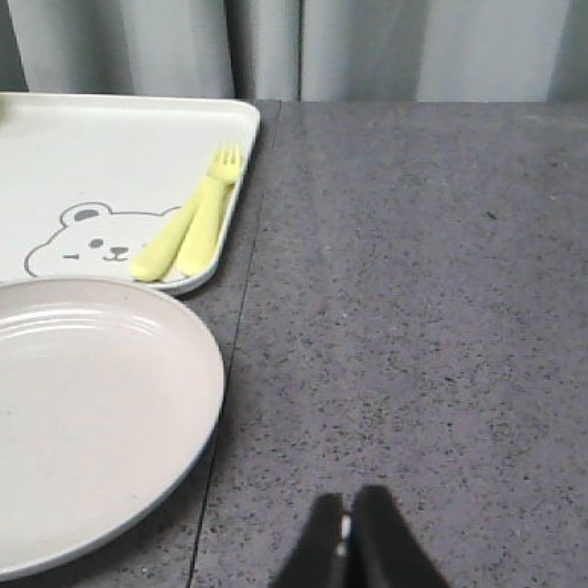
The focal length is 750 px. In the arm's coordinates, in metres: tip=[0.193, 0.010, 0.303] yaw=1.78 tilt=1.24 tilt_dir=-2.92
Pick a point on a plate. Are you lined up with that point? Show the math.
Plate: pixel (38, 409)
Going straight down, the gripper lands: below the image
Gap right in the image ≈ -0.175 m
Gap up in the image ≈ 0.213 m
Image right, in the arm's axes = (cos(yaw), sin(yaw)) = (cos(1.78), sin(1.78)) = (-0.208, 0.978)
Image up, in the arm's axes = (-sin(yaw), cos(yaw)) = (-0.978, -0.208)
Move = gap right × image right + gap up × image up = -0.175 × (-0.208, 0.978) + 0.213 × (-0.978, -0.208) = (-0.172, -0.215) m
Target = tip + move = (0.193, 0.010) + (-0.172, -0.215) = (0.021, -0.205) m
Distance to move = √((-0.172)² + (-0.215)²) = 0.275 m
Lined up (within 0.02 m)? 0.275 ≥ 0.02, so no
